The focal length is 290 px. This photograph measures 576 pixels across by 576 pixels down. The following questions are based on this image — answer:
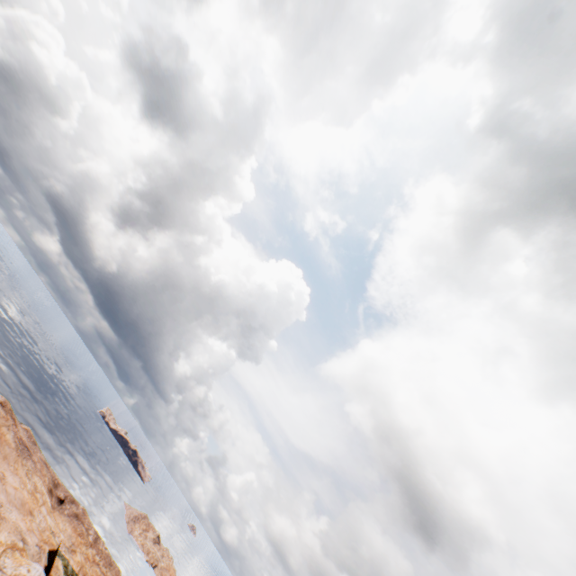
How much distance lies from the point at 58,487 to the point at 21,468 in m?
14.4

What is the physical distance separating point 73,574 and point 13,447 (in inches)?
688

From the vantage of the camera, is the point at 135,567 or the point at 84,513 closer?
the point at 84,513

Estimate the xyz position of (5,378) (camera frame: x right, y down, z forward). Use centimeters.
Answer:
(-6717, 2153, 6856)

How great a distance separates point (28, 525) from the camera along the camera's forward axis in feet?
79.8

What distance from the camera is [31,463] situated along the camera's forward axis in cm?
3056

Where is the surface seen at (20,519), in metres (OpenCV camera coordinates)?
(-21.96, 19.01, 23.62)

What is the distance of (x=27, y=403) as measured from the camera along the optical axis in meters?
71.6

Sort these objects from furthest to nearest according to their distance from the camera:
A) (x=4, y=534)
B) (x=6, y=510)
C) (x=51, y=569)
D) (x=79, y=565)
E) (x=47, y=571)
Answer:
(x=79, y=565) → (x=51, y=569) → (x=47, y=571) → (x=6, y=510) → (x=4, y=534)

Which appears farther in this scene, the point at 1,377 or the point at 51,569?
the point at 1,377

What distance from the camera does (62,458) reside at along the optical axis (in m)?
71.7

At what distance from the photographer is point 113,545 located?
69.2 metres

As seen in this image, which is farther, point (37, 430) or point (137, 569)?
point (137, 569)

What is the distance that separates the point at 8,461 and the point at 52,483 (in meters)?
14.5

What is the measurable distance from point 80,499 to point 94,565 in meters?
40.0

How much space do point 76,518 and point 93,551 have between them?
16.4 ft

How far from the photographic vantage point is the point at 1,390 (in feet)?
206

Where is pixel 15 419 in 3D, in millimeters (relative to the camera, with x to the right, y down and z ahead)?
(-28359, 13734, 30000)

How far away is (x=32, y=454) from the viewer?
32.8 meters

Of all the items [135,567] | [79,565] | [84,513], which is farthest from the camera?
[135,567]

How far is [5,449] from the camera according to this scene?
26297mm

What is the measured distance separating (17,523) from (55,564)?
10618mm

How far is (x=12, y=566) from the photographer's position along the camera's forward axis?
19281 mm
